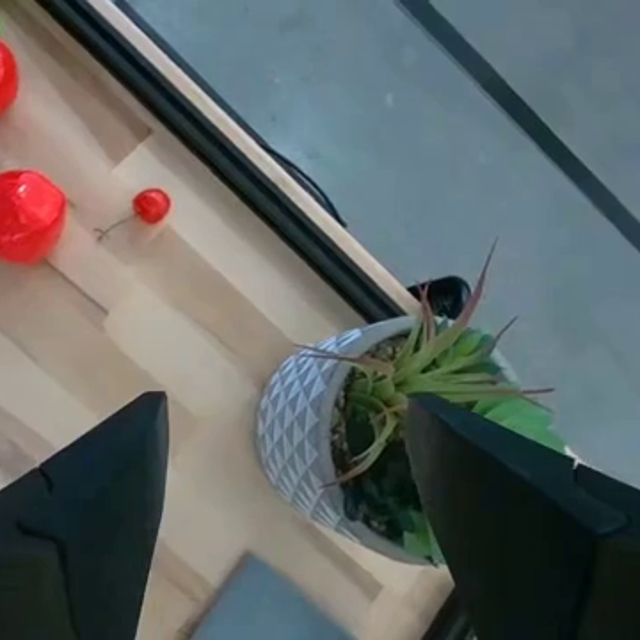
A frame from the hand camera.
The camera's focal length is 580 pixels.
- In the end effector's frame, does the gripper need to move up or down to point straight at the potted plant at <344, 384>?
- Down
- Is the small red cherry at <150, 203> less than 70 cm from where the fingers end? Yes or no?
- Yes
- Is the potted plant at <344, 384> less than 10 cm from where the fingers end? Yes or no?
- No
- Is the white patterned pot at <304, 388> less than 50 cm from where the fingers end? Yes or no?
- Yes
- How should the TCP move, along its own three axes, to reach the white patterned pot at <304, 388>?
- 2.2 cm right, 9.8 cm down, 19.8 cm forward
